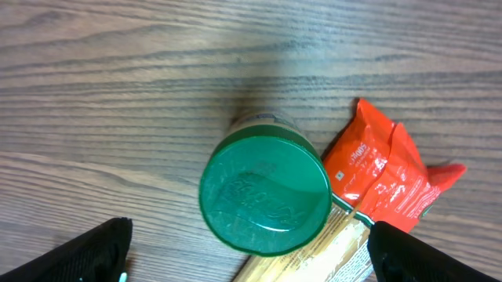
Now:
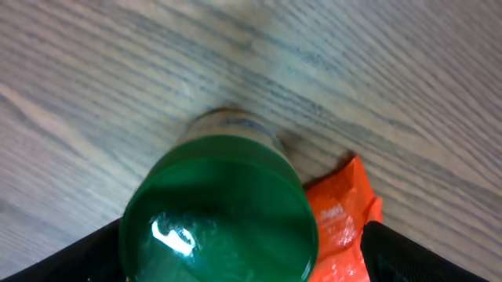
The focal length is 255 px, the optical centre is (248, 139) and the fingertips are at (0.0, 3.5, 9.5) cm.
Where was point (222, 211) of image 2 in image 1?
[251, 173]
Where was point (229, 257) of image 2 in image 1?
[272, 202]
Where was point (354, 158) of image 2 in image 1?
[358, 102]
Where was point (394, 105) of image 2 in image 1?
[372, 44]
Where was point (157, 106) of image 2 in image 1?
[198, 135]
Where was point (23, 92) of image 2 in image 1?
[118, 164]
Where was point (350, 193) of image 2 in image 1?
[366, 131]
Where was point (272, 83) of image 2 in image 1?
[269, 78]
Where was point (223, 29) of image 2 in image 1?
[216, 60]
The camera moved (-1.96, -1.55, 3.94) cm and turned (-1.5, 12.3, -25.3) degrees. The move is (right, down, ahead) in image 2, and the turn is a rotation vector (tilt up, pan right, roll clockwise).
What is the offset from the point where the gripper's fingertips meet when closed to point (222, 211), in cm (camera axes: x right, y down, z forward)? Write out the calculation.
Match in image 1: (251, 173)
Lens distortion: small
Corrected for the turn = (251, 173) rotated by (1.5, -12.3, 25.3) degrees = (184, 153)
Disparity in y = 153 - 211 = -58 px
Pixels from centre = 153 - 139 = 14 px
Depth = (focal length · move down - pixels from centre · move ahead) / disparity = (255 · (-1.55) - 14 · 3.94) / (-58) = (-395.25 - 55.16) / (-58) = -450.41 / (-58) = 7.8 cm
Right of the camera = (x - centre x) · depth / focal length = (222 - 248) · 7.8 / 255 = -0.8 cm
Down from the camera = (y - centre y) · depth / focal length = (211 - 139) · 7.8 / 255 = 2.2 cm
Offset = (right, down, depth) - fingertips = (-0.8, 2.2, 7.8) - (0.0, 3.5, 9.5) = (-0.8, -1.3, -1.7) cm
Would the fingertips close on that exact spot? no
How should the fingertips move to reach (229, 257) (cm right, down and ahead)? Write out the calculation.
Match in image 1: (272, 202)
Lens distortion: small
Corrected for the turn = (272, 202) rotated by (1.5, -12.3, 25.3) degrees = (191, 188)
Disparity in y = 188 - 257 = -69 px
Pixels from centre = 188 - 139 = 49 px
Depth = (focal length · move down - pixels from centre · move ahead) / disparity = (255 · (-1.55) - 49 · 3.94) / (-69) = (-395.25 - 193.06) / (-69) = -588.31 / (-69) = 8.5 cm
Right of the camera = (x - centre x) · depth / focal length = (229 - 248) · 8.5 / 255 = -0.6 cm
Down from the camera = (y - centre y) · depth / focal length = (257 - 139) · 8.5 / 255 = 3.9 cm
Offset = (right, down, depth) - fingertips = (-0.6, 3.9, 8.5) - (0.0, 3.5, 9.5) = (-0.6, 0.4, -1.0) cm
Would the fingertips close on that exact spot? yes
